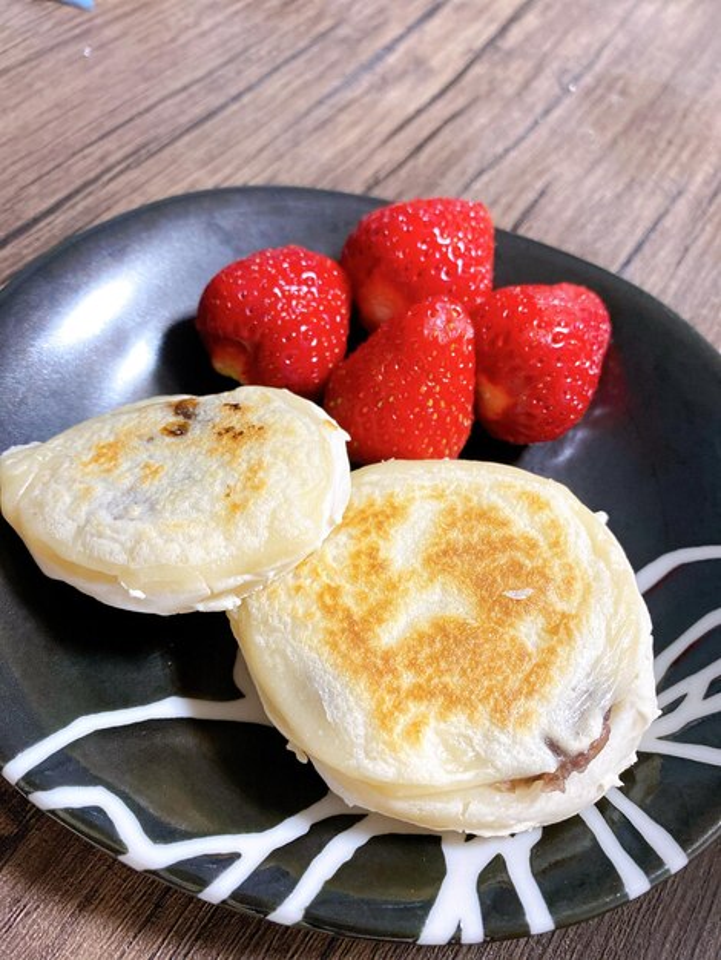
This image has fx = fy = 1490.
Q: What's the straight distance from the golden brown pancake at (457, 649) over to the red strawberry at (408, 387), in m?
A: 0.067 meters
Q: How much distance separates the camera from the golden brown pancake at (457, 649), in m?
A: 0.284 meters
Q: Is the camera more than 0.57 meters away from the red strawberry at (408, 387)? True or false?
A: false
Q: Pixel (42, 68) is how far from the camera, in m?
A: 0.432 meters
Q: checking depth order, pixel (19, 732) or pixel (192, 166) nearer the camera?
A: pixel (19, 732)
